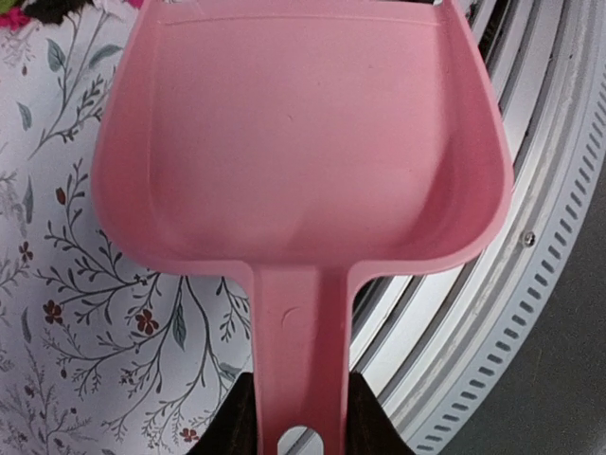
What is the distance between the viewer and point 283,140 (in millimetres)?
112

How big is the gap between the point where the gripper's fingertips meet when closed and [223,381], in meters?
0.112

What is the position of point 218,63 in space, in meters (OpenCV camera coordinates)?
(-0.033, -0.064, 0.117)

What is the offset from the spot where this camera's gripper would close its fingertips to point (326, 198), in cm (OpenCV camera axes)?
(0.9, -6.0, 1.7)

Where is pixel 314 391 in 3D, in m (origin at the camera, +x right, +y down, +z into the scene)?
(0.004, 0.044, 0.076)

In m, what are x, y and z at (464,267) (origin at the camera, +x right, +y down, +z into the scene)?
(0.102, 0.028, 0.181)

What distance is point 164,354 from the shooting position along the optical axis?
0.179 m

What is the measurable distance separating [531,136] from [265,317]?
0.682 ft

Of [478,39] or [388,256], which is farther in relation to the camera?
[478,39]

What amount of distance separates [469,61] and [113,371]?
0.867 feet

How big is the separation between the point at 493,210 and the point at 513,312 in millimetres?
152

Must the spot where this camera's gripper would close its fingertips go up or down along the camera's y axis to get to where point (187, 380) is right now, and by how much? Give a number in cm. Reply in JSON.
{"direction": "down", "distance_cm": 4.9}

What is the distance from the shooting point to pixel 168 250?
98 millimetres

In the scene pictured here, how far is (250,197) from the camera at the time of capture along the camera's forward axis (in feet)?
0.363

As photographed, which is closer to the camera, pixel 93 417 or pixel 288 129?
pixel 288 129

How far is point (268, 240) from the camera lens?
0.360 feet

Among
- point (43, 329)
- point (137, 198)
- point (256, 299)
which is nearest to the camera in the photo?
point (256, 299)

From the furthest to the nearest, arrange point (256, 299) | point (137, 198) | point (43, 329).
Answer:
point (43, 329) → point (137, 198) → point (256, 299)

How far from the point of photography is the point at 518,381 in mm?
194

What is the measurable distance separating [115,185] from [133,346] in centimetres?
13.3

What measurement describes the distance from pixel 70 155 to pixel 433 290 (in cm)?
23.8

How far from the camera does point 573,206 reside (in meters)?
0.180

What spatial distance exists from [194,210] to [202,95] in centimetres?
4.6

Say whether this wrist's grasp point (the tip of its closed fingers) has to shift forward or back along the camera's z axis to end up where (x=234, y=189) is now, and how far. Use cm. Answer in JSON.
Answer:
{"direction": "forward", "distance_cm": 1.7}

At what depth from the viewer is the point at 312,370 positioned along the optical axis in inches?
3.02

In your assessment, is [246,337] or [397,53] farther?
[246,337]

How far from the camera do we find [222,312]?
0.582ft
